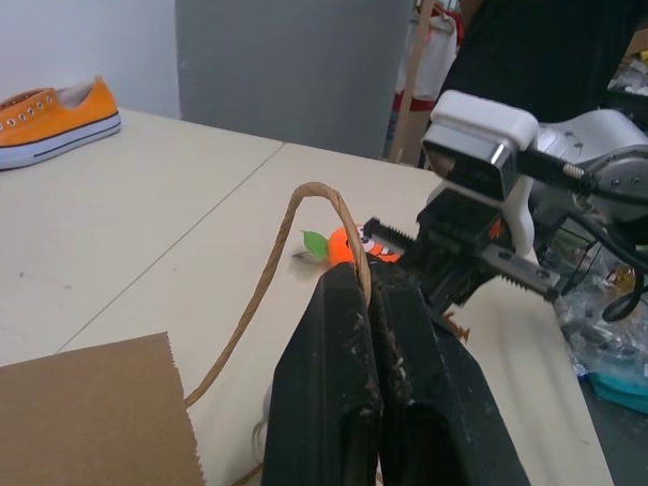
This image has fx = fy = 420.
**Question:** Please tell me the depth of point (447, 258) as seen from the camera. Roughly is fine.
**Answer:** 22 centimeters

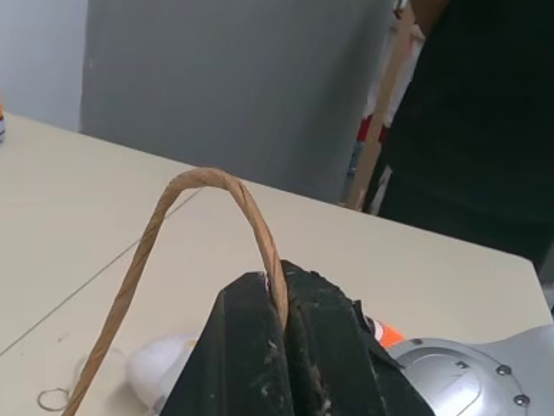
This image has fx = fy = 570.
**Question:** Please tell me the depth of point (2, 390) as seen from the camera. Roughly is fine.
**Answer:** 31 centimeters

